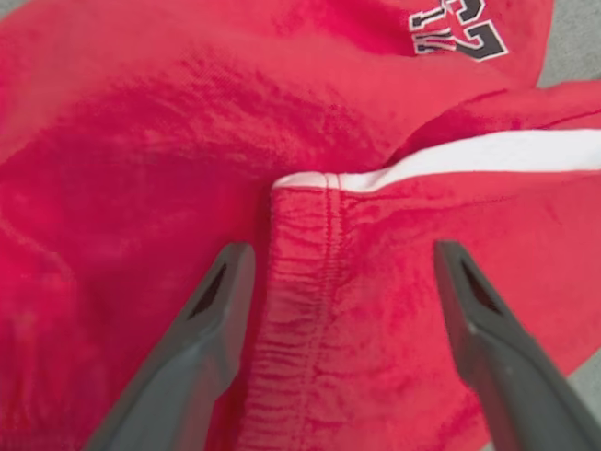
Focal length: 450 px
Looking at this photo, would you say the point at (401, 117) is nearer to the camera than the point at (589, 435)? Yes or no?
No

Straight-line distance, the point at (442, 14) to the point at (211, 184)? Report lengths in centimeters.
The distance from the point at (442, 14) to the point at (211, 184) is 9.2cm.

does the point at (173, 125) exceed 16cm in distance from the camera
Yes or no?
No

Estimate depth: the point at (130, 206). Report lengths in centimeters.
The camera's distance to the point at (130, 206) comes out to 12.3cm.

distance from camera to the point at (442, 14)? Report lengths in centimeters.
In camera coordinates, the point at (442, 14) has a depth of 14.0cm.

